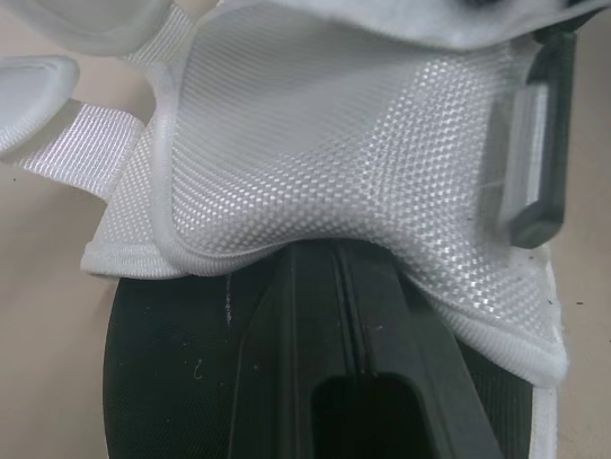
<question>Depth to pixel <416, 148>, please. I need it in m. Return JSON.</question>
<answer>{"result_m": 0.072}</answer>
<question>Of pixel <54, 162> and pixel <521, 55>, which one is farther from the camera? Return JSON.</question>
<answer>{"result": "pixel <54, 162>"}</answer>
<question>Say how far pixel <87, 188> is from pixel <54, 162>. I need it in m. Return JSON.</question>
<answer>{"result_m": 0.012}</answer>
